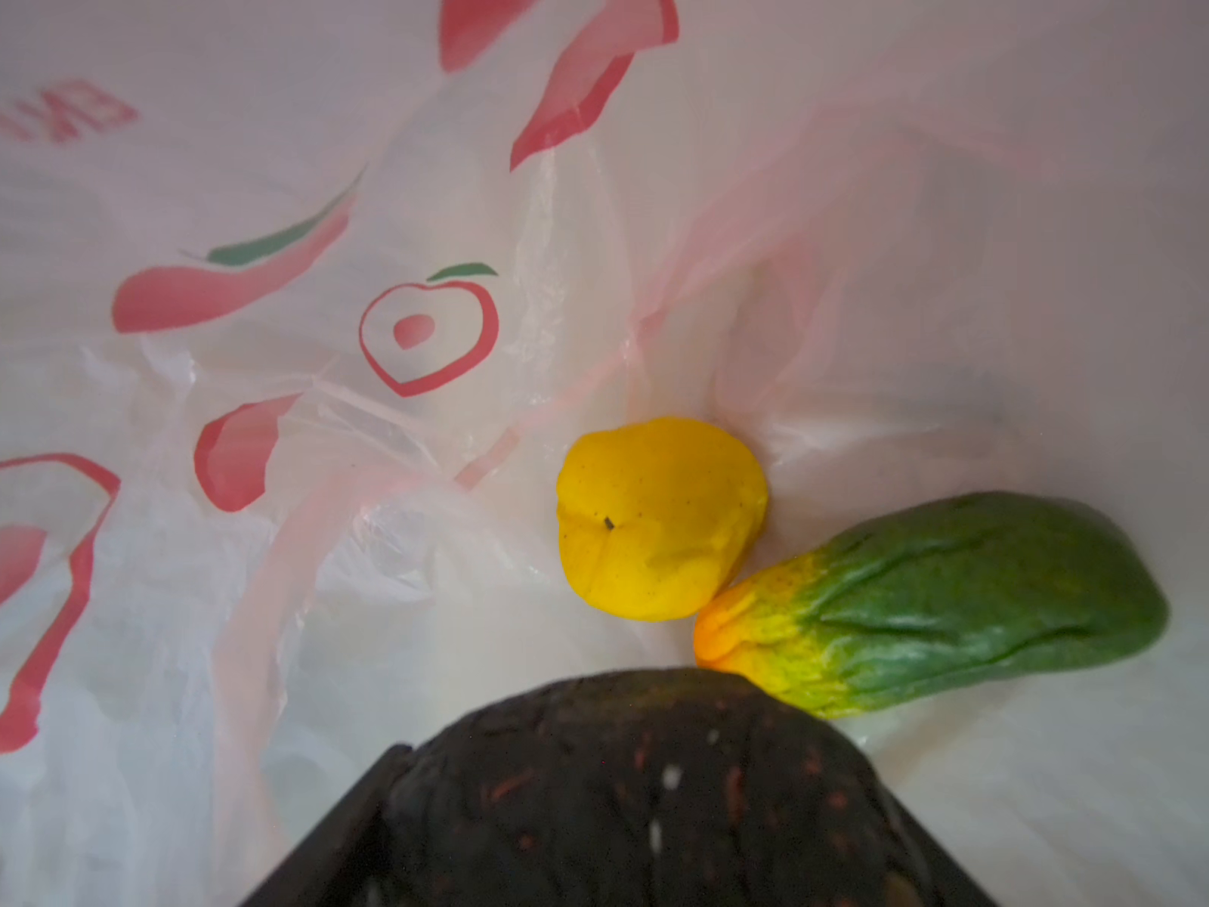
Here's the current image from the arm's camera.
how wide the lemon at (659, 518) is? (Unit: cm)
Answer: 7.9 cm.
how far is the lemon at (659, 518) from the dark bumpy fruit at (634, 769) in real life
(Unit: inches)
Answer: 4.3 in.
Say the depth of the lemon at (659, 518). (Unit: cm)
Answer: 17.4 cm.
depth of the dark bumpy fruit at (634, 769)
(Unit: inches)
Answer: 2.7 in.
